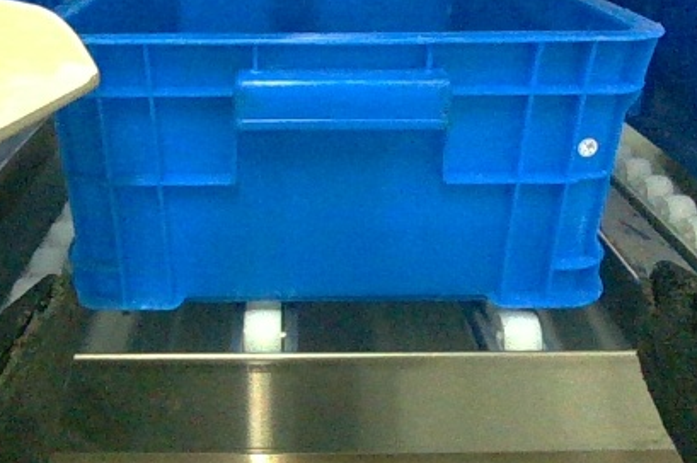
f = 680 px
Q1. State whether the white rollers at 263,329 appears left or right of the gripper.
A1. left

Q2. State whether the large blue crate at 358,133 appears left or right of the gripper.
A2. right

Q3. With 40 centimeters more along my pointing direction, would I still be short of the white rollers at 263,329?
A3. no

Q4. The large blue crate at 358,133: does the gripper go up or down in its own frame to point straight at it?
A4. down

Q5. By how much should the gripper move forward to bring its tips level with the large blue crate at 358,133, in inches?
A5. 9.1 inches

